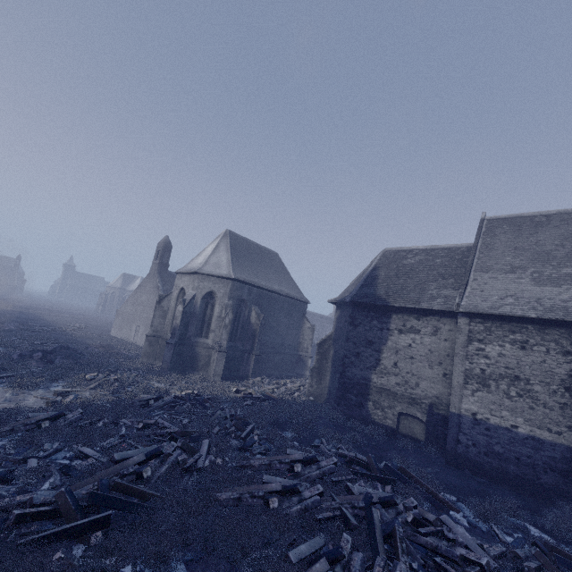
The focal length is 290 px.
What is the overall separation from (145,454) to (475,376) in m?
13.4

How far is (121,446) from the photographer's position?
8.96 m

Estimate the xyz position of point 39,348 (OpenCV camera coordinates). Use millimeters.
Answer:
(-16815, 4242, 19531)

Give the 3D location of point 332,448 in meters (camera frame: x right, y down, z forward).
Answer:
(1.86, 6.54, 11.54)

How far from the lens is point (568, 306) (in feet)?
37.7

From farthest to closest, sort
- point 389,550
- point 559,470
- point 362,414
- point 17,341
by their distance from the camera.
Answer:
point 17,341 → point 362,414 → point 559,470 → point 389,550

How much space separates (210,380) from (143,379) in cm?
420

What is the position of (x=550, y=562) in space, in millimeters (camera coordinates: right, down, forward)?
(5979, 6241, 6453)

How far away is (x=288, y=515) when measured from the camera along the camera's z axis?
677 cm

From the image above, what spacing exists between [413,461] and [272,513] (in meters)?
7.26

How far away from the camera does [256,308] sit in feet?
77.0

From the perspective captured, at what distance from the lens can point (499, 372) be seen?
12.4 metres

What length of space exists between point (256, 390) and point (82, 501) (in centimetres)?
1299

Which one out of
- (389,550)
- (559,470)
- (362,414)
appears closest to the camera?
(389,550)

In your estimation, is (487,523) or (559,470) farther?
(559,470)

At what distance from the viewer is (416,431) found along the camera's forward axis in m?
14.8

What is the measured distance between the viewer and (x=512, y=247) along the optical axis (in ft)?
49.1

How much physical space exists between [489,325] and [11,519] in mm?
16294

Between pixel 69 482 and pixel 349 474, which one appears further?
pixel 349 474

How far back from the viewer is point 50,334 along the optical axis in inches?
1033

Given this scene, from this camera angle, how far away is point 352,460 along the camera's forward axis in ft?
33.0

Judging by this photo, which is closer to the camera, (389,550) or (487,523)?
(389,550)

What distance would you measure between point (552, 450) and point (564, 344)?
4.05 metres
